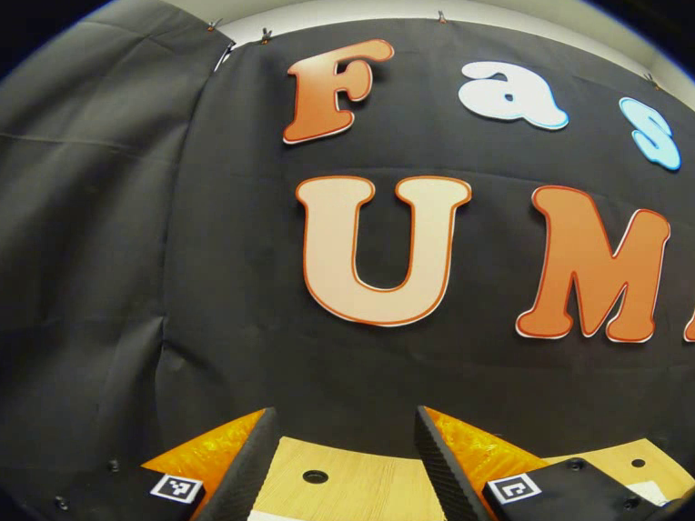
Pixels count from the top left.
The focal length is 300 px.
measured depth of point (x=531, y=373) (centimeters): 44.3
camera range to point (x=448, y=286) (centimeters): 50.6
point (x=413, y=89) distance from lens (centimeters): 54.3
point (x=125, y=215) depth from viewpoint (centimeters): 49.2
camera range to point (x=525, y=338) (centimeters): 45.6
viewer distance to point (x=192, y=415) (centimeters): 56.1
3D distance between point (x=531, y=373) and point (x=346, y=329) (centimeters): 39.4
